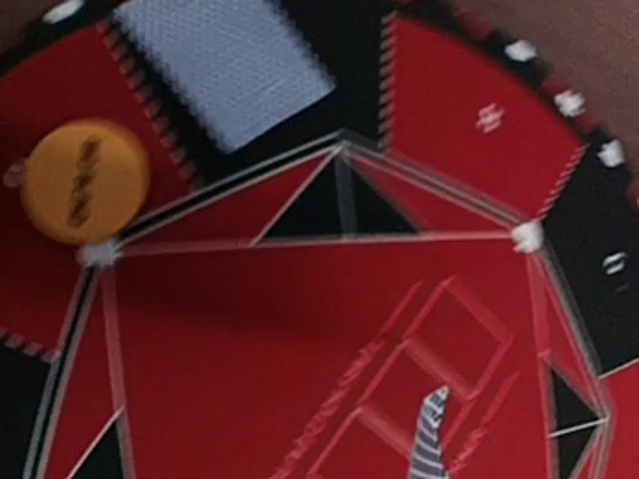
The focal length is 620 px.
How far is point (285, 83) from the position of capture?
0.269 metres

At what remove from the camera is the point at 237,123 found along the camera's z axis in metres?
0.255

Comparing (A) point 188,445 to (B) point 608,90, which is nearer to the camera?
(A) point 188,445

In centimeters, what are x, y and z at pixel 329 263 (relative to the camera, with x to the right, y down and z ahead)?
(0.4, 1.0, 26.2)

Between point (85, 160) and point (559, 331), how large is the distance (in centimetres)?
23.9

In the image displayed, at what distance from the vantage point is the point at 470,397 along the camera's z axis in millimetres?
273

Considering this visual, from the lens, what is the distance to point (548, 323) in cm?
29.8

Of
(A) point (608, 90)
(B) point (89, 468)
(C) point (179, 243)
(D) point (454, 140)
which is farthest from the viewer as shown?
(A) point (608, 90)

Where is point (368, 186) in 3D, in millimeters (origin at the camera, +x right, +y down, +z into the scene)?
(22, -24, 276)

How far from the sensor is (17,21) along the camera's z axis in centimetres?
23.5

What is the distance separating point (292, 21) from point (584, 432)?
0.255 metres

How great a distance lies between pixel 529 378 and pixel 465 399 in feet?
0.132

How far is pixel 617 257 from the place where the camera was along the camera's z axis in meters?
0.327

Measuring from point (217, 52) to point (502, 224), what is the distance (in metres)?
0.159

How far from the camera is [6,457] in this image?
19.9 centimetres

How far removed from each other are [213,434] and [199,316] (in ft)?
0.151

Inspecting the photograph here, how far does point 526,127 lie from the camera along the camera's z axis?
0.319m

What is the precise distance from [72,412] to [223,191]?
4.14 inches

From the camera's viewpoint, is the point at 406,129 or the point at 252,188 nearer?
the point at 252,188

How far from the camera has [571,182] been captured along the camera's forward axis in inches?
12.77

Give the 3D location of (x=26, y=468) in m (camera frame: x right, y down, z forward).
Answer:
(-0.110, 0.081, 0.201)

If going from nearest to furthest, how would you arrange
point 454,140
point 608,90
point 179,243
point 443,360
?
1. point 179,243
2. point 443,360
3. point 454,140
4. point 608,90

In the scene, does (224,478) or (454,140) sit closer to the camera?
(224,478)
